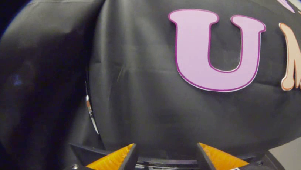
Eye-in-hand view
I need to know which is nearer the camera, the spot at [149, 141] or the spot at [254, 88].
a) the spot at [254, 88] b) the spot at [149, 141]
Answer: a)
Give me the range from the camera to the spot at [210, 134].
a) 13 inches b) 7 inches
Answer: a)
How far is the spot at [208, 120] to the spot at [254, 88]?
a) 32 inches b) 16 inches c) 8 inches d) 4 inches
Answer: c)
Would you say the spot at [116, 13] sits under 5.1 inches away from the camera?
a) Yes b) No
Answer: b)
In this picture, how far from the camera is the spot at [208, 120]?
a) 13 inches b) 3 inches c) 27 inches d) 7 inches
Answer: a)
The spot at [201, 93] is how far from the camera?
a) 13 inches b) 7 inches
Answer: a)
